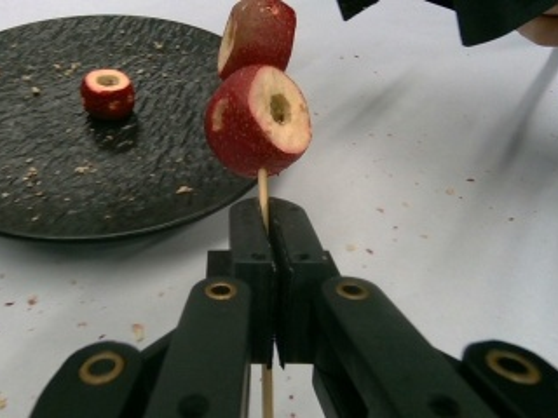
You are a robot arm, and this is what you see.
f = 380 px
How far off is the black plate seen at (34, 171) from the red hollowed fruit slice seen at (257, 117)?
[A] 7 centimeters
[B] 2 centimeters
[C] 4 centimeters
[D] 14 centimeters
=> [D] 14 centimeters
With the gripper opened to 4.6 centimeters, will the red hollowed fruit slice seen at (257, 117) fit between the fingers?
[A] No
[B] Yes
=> [B] Yes
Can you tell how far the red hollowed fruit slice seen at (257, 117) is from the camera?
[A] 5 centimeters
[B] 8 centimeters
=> [B] 8 centimeters
